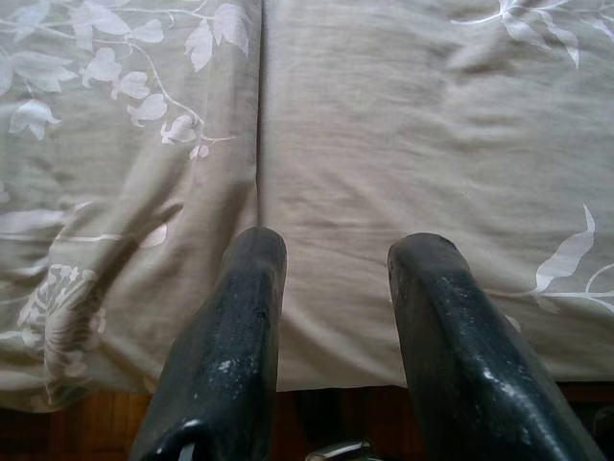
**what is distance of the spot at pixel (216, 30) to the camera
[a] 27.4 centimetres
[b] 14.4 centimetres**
[a] 27.4 centimetres

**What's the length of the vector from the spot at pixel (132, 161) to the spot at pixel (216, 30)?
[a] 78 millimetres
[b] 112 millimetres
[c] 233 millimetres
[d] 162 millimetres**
[b] 112 millimetres

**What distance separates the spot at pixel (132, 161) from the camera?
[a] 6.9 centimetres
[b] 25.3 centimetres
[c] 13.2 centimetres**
[b] 25.3 centimetres

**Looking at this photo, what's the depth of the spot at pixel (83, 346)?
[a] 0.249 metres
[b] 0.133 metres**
[a] 0.249 metres

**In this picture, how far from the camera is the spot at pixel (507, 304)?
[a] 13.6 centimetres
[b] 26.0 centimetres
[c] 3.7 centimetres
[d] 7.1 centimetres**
[b] 26.0 centimetres

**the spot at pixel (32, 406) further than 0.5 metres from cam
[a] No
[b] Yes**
[a] No

